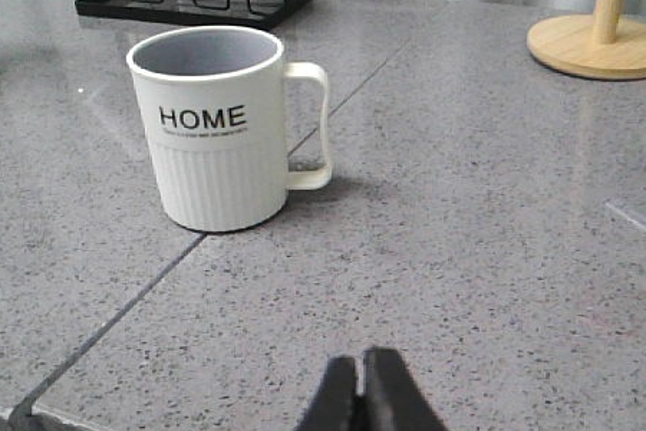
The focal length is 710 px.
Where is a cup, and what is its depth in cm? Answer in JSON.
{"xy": [208, 84], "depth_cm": 35.2}
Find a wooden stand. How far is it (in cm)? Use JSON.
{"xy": [603, 45], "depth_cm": 61.5}
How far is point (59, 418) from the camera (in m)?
0.295
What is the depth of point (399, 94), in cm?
56.9
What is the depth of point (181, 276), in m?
0.373
